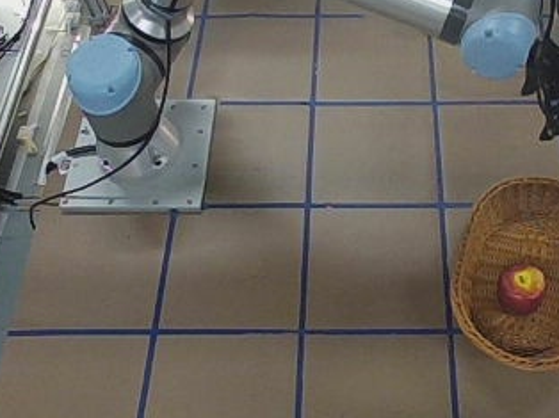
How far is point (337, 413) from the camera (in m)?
1.000
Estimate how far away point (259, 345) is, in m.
1.054
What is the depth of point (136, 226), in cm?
116.2
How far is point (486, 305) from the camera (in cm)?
106.5
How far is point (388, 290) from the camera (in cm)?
110.1
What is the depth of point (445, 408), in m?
1.004
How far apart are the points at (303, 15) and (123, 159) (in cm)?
53.4
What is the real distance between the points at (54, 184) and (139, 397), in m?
0.454
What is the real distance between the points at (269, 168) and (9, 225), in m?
1.306
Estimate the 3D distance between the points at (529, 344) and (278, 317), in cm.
40.6
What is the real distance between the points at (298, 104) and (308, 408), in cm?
60.7
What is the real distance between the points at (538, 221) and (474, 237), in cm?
13.7
